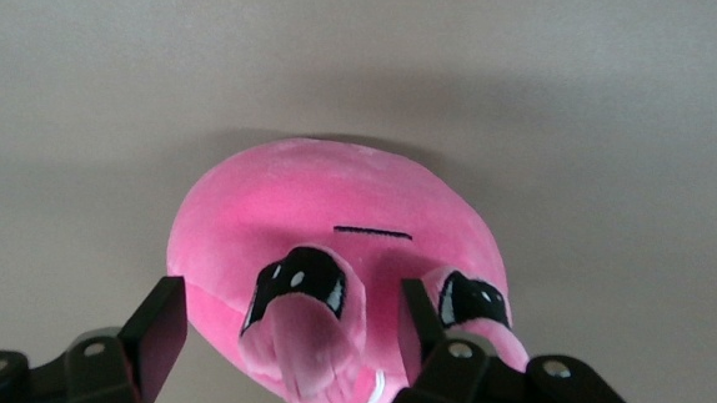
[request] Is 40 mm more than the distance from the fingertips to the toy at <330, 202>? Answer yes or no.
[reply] No
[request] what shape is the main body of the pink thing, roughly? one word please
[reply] round
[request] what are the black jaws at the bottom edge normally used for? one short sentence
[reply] they're used for gripping and picking things up.
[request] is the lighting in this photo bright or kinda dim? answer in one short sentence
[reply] the lighting is fairly dim, with soft shadows on the background.
